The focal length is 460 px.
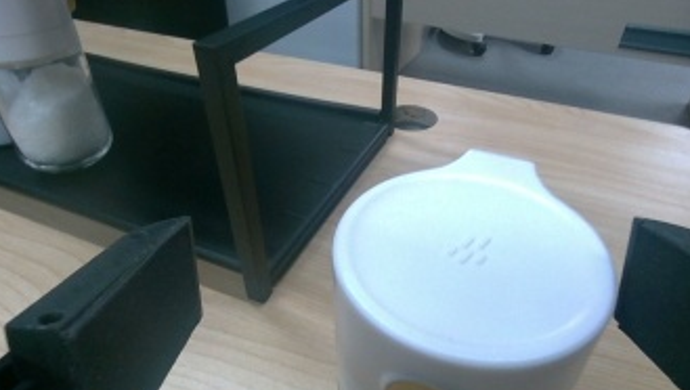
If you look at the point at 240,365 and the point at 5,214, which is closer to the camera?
the point at 240,365

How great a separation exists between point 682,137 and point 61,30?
429mm

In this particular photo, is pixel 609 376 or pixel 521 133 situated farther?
pixel 521 133

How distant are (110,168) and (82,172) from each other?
1.4 cm

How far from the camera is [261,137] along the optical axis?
31.5 cm

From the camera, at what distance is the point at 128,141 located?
30.2 centimetres

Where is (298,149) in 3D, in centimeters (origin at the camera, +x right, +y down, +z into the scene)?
(-3.0, -2.9, 30.2)

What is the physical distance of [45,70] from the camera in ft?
0.77

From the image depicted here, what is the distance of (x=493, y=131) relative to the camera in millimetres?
357

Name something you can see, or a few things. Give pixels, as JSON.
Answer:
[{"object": "jar", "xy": [472, 275]}]

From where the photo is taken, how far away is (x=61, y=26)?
231 millimetres

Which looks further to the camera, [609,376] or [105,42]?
[105,42]

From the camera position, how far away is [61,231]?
0.850 feet

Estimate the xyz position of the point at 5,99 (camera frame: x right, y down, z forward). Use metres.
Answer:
(-0.173, -0.049, 0.241)

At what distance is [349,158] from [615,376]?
7.27 inches

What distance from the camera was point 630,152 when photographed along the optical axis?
0.33 meters

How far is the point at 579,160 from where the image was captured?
322mm

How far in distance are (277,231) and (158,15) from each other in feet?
3.96
